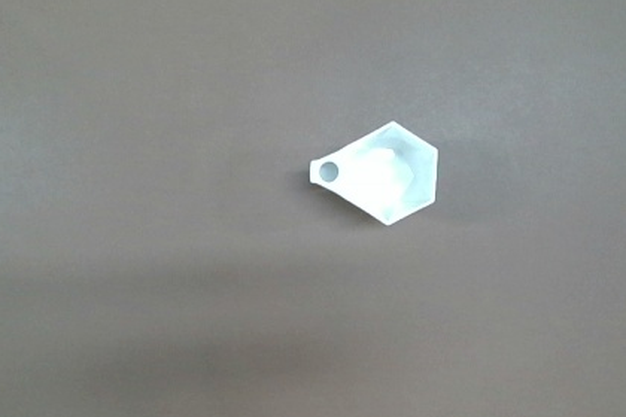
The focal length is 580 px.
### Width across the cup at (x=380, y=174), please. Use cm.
10.3 centimetres

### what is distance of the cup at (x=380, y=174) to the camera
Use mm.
571 millimetres

